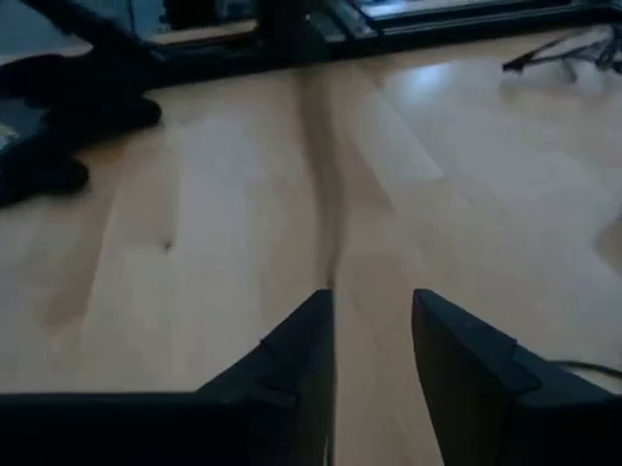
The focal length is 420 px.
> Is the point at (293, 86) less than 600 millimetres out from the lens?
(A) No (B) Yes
(B) Yes
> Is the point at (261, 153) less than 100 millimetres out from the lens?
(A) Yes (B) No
(B) No
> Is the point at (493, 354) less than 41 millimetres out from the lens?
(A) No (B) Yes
(A) No
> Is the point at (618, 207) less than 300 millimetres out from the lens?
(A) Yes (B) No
(A) Yes
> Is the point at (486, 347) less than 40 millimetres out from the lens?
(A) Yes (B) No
(B) No
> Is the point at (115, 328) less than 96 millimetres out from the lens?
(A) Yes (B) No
(B) No
